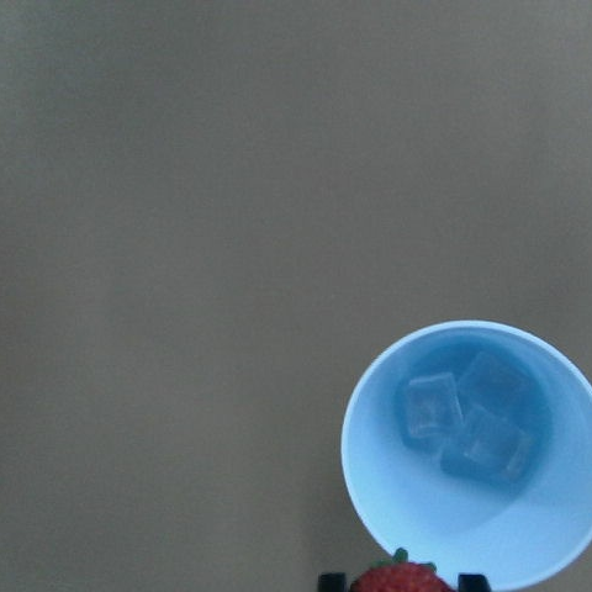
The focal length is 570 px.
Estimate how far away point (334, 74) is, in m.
0.26
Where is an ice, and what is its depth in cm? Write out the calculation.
Position in the image: (490, 449)
Edges: (456, 435), (524, 469)
Apparent size = √((524 - 456)² + (469 - 435)²) = 76 px
True size ≈ 3.2 cm
Depth = focal length · true size / apparent size = 570 · 3.2 / 76 = 24.0 cm
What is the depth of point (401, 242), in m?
0.25
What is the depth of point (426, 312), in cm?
24.7
